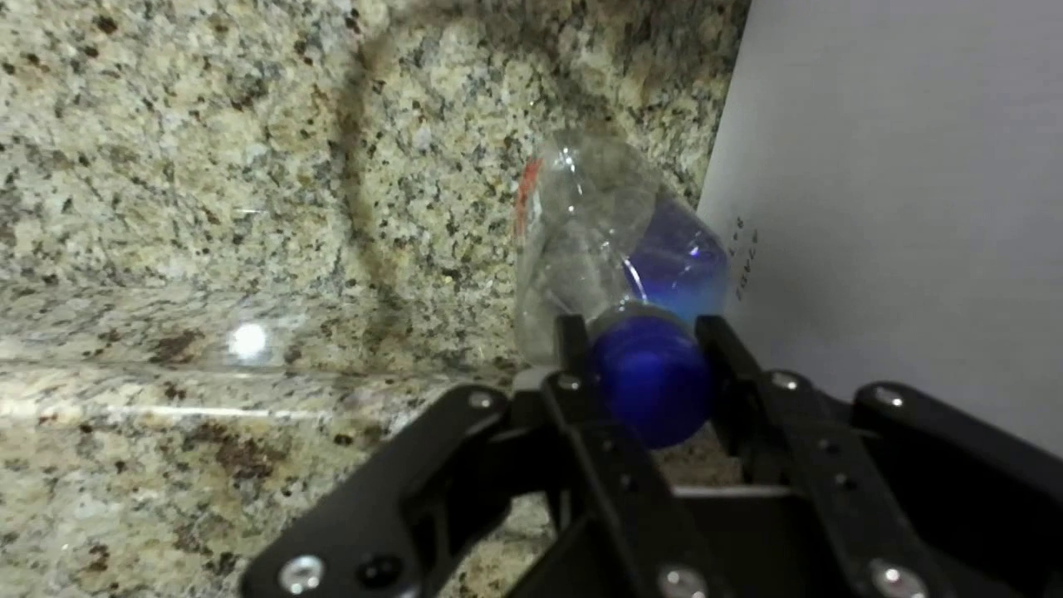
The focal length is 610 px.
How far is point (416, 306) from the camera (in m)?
0.343
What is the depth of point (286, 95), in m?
0.293
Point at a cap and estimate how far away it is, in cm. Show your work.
Position in the image: (651, 366)
Opposite edges: (622, 318), (686, 438)
Size in the image = √((686 − 622)² + (438 − 318)²) = 136 px
True size ≈ 3.3 cm
Distance from the camera = focal length × true size / size in the image = 610 × 3.3 / 136 = 14.8 cm
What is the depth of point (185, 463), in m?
0.246
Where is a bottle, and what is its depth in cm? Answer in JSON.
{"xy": [621, 262], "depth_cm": 18.2}
